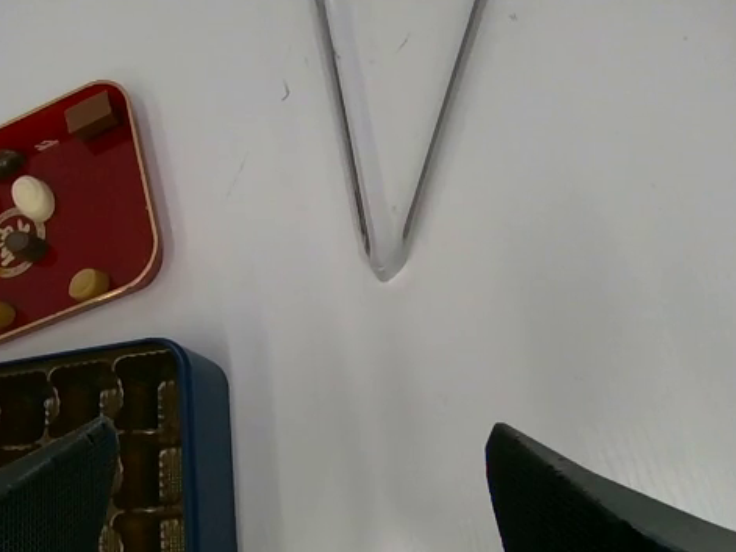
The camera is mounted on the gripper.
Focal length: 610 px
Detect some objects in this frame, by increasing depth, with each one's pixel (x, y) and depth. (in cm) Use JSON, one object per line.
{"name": "brown chocolate", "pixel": [30, 247], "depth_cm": 42.7}
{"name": "brown chocolate", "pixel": [92, 116], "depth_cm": 43.0}
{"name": "white chocolate", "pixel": [32, 196], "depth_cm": 43.4}

